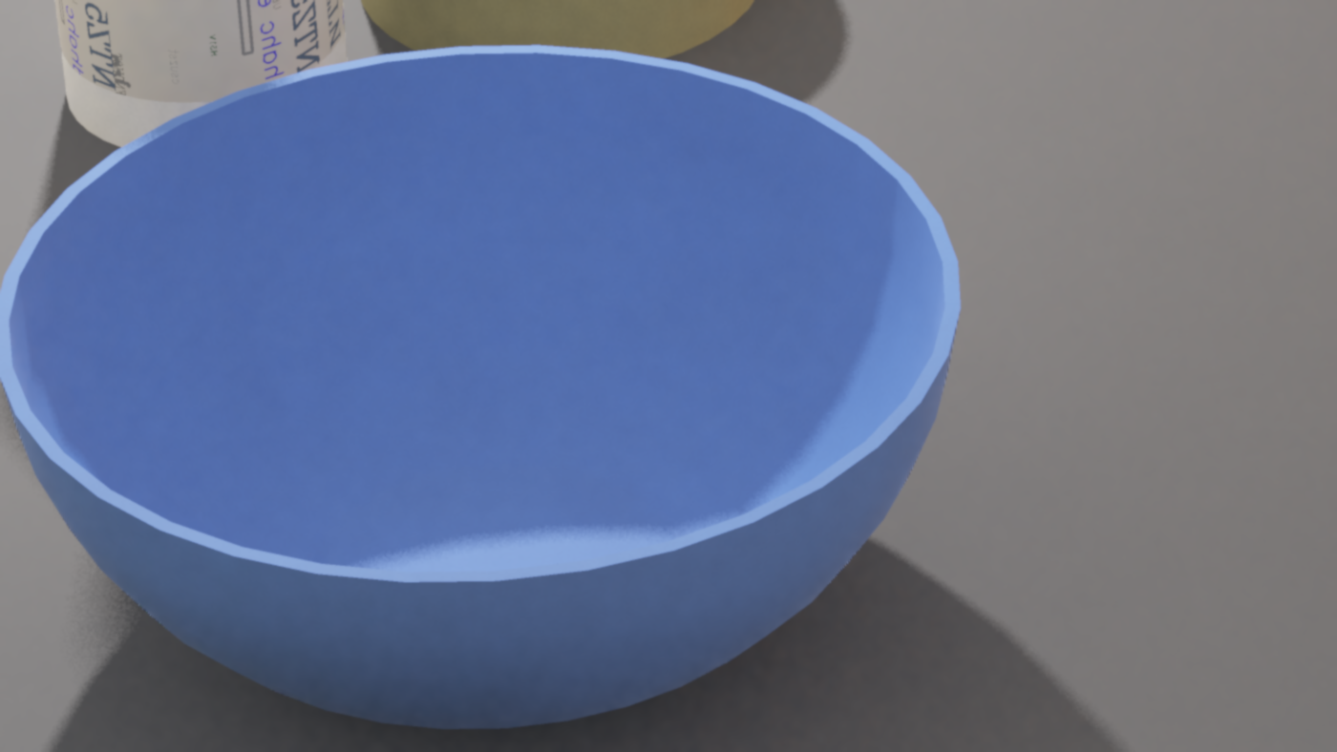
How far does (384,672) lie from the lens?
0.88 meters

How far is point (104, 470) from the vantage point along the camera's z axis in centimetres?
95.7

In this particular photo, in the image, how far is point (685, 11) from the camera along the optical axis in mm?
1144

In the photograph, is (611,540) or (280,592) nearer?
(280,592)

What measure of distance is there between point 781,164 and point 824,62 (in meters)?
0.15

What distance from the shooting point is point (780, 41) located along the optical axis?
115.2cm

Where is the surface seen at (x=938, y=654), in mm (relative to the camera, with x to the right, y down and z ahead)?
(54, 56, 953)

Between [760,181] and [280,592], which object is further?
[760,181]

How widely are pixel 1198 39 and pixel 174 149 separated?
0.28m

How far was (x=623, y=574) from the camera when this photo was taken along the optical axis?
0.86m

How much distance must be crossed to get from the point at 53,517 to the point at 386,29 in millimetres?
206

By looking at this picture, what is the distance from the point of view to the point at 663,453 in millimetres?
1000

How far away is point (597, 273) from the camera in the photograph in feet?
3.34

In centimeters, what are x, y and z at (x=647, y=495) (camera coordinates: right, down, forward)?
(-0.4, 2.5, 99.2)

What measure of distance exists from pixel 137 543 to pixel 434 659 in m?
0.06

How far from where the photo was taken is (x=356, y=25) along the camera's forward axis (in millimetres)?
1165

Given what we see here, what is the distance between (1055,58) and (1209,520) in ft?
0.62

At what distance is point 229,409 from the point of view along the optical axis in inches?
39.19

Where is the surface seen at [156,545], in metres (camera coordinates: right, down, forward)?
(-0.094, 0.031, 0.876)
